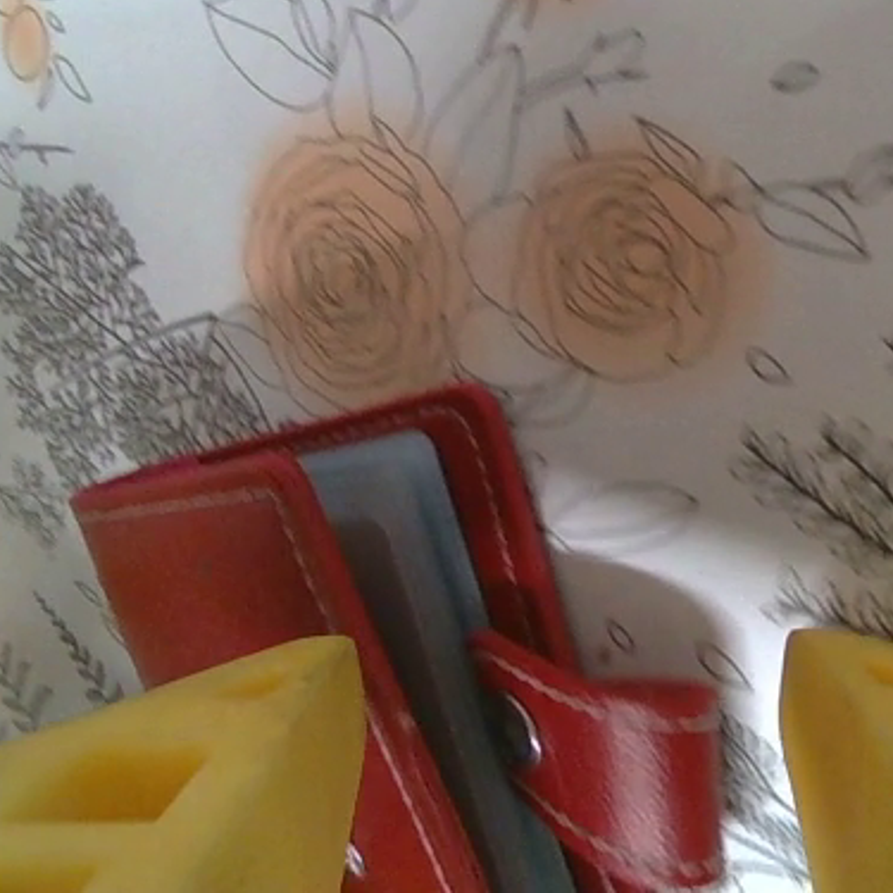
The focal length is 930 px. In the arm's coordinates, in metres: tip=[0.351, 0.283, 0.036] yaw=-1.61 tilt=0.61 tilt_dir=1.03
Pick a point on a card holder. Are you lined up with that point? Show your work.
Card holder: at (225, 553)
Spot straight below the gripper: (663, 594)
Error right in the picture ≈ -0.044 m
Error up in the picture ≈ 0.006 m
Picture right, in the arm's axes = (cos(yaw), sin(yaw)) = (cos(-1.61), sin(-1.61)) = (-0.039, -0.999)
Picture up, in the arm's axes = (-sin(yaw), cos(yaw)) = (0.999, -0.039)
Move = error right × picture right + error up × picture up = -0.044 × (-0.039, -0.999) + 0.006 × (0.999, -0.039) = (0.008, 0.044) m
New position = tip + move = (0.351, 0.283) + (0.008, 0.044) = (0.359, 0.327) m
Length of the move = √(0.008² + 0.044²) = 0.045 m
Lined up (within 0.02 m)? 0.045 ≥ 0.02, so no
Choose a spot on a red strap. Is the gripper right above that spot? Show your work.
Red strap: at (620, 775)
Spot straight below the gripper: (663, 594)
Error right in the picture ≈ 0.001 m
Error up in the picture ≈ -0.017 m
Picture right, in the arm's axes = (cos(yaw), sin(yaw)) = (cos(-1.61), sin(-1.61)) = (-0.039, -0.999)
Picture up, in the arm's axes = (-sin(yaw), cos(yaw)) = (0.999, -0.039)
Move = error right × picture right + error up × picture up = 0.001 × (-0.039, -0.999) + (-0.017) × (0.999, -0.039) = (-0.017, 0.000) m
New position = tip + move = (0.351, 0.283) + (-0.017, 0.000) = (0.334, 0.283) m
Length of the move = √((-0.017)² + 0.000²) = 0.017 m
Lined up (within 0.02 m)? 0.017 < 0.02, so yes
